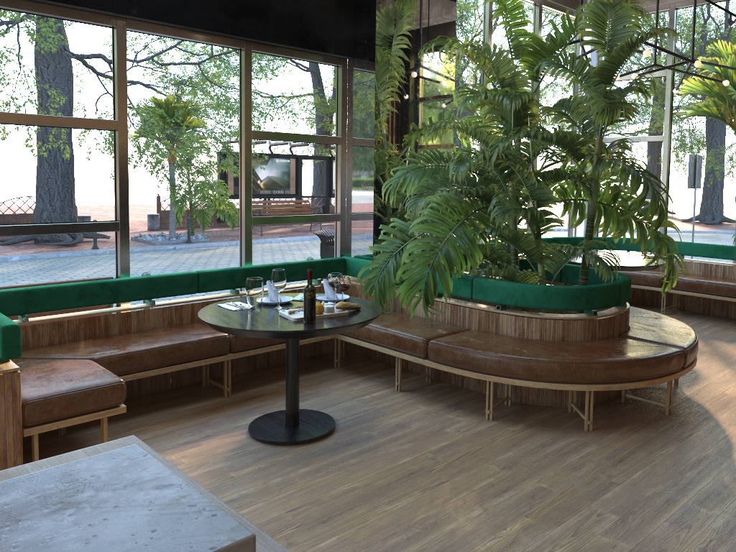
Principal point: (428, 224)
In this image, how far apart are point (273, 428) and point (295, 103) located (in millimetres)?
2779

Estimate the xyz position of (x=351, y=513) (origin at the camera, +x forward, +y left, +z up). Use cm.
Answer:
(298, 36, -135)

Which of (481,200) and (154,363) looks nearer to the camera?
(154,363)

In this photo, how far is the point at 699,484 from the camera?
3333 mm

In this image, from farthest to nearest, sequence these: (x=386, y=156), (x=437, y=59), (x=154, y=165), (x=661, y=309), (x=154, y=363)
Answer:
(x=661, y=309) > (x=437, y=59) > (x=386, y=156) > (x=154, y=165) > (x=154, y=363)

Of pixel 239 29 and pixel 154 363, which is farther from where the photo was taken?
pixel 239 29

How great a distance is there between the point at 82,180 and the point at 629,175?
12.4ft

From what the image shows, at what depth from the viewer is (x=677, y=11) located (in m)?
7.93

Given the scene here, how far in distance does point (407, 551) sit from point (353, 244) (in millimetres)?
3408

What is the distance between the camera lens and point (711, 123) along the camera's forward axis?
7.70 metres

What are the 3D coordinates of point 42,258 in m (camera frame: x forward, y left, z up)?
(4.17, 2.53, -0.22)

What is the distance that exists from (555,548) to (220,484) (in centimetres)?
168

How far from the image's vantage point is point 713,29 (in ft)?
25.1

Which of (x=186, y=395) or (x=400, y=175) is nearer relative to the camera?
(x=186, y=395)

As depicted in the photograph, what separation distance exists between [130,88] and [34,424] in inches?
93.6

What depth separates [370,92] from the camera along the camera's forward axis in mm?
5577

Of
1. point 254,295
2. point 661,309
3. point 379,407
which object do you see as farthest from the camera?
point 661,309

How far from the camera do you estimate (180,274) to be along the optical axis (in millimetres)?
4645

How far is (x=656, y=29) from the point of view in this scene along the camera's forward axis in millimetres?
4377

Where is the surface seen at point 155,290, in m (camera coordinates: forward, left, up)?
(4.51, 1.93, -0.46)

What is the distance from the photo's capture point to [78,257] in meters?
4.33

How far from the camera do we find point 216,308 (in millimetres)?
3900

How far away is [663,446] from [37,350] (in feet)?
12.6
